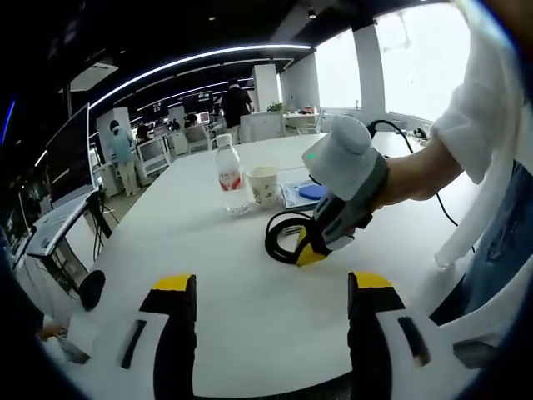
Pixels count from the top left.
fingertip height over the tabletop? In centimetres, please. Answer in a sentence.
I'd estimate 11.4 centimeters.
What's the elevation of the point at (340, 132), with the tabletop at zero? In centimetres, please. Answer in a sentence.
Its height is 19.4 centimeters.
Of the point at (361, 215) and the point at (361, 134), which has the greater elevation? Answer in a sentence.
The point at (361, 134) is higher.
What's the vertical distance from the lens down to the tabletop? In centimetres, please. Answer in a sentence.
The camera is at 21.8 centimeters.
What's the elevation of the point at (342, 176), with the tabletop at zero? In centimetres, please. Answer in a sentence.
Its height is 15.2 centimeters.
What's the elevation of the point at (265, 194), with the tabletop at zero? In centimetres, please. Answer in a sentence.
It's 3.9 centimeters up.
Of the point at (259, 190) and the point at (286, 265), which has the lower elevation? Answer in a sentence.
The point at (286, 265) is lower.
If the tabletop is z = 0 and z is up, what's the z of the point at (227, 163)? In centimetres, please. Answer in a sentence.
Its height is 12.1 centimeters.
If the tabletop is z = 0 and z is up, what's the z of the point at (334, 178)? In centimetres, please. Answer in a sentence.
It's 14.9 centimeters up.
